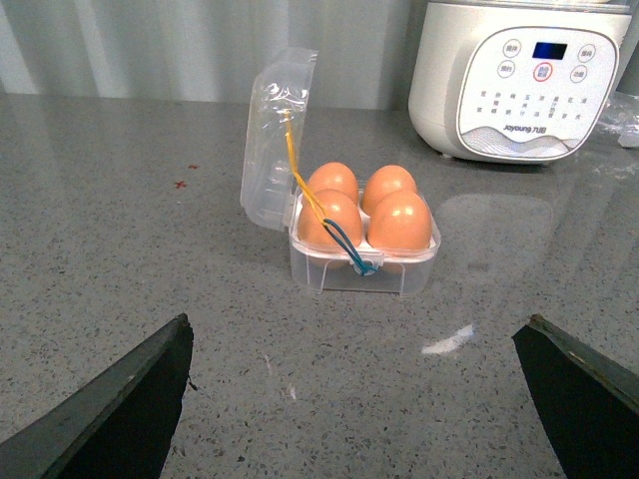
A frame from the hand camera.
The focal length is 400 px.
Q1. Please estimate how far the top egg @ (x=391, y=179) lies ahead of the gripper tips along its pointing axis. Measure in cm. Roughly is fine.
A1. Roughly 20cm ahead of the tips.

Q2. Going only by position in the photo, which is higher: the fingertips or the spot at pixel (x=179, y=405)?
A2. In the photo, the fingertips appear higher than the spot at pixel (x=179, y=405).

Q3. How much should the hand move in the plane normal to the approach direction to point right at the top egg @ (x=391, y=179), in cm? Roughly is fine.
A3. It's 4cm to the right and 3cm down in the gripper's frame.

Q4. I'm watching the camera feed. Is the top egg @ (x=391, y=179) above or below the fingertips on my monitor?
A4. The top egg @ (x=391, y=179) appears above the fingertips in the image.

